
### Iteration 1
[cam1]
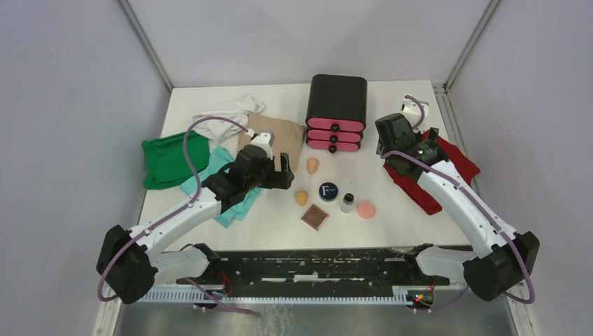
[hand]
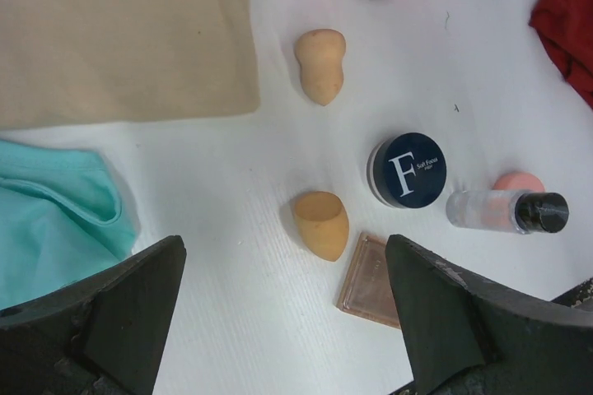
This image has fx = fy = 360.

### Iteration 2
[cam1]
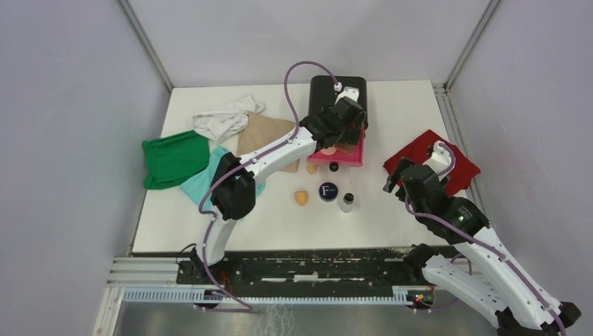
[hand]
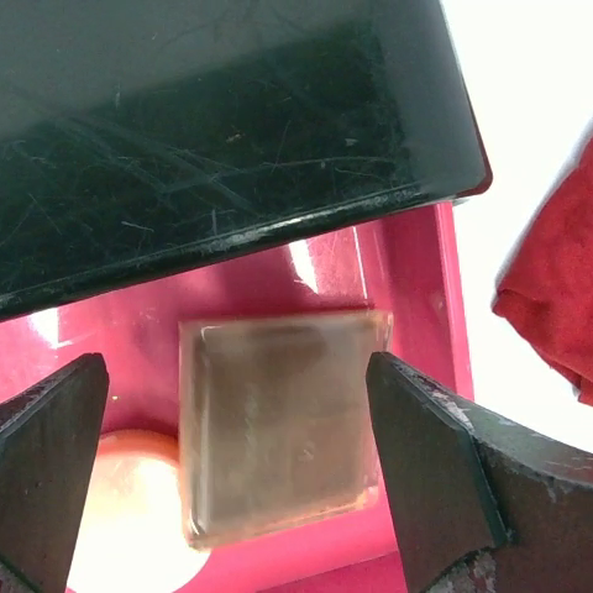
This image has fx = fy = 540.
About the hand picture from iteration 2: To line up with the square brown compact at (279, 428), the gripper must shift right.
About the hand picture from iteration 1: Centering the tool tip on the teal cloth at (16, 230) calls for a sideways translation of 16.4 cm to the left.
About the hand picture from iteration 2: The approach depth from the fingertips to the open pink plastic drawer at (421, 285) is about 2.1 cm.
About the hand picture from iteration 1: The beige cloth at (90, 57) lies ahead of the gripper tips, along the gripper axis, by 13.7 cm.
